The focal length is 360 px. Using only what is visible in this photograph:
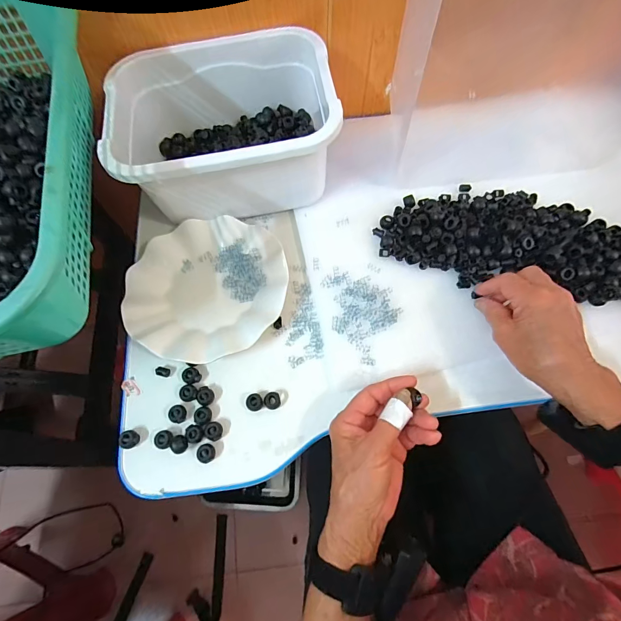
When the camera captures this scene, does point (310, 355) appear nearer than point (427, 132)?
Yes

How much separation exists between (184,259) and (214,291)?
0.194ft

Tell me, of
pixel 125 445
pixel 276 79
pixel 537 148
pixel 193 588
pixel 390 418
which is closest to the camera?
pixel 390 418

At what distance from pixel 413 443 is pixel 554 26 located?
542 mm

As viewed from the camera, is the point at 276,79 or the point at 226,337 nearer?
the point at 226,337

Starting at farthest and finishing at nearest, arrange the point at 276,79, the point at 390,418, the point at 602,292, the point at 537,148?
1. the point at 537,148
2. the point at 276,79
3. the point at 602,292
4. the point at 390,418

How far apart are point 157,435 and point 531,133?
62.6 cm

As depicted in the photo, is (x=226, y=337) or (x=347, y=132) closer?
(x=226, y=337)

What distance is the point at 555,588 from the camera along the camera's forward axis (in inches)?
14.69

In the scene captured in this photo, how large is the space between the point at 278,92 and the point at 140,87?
171mm

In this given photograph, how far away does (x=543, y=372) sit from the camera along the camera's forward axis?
1.039 ft

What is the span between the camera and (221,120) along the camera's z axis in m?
0.505

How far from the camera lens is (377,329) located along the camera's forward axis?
0.398 m

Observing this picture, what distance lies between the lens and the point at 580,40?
455 mm

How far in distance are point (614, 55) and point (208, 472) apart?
0.678 metres

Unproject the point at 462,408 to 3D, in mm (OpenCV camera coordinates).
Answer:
(160, 103, 378)

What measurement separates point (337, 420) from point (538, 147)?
1.598 ft

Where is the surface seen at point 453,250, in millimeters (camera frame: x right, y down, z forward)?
(167, -70, 419)

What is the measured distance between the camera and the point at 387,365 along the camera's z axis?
39.0 cm

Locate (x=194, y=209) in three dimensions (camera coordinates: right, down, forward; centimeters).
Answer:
(-14.2, -12.3, 43.8)

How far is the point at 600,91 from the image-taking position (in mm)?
468

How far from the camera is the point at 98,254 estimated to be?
595mm

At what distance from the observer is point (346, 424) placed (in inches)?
13.02
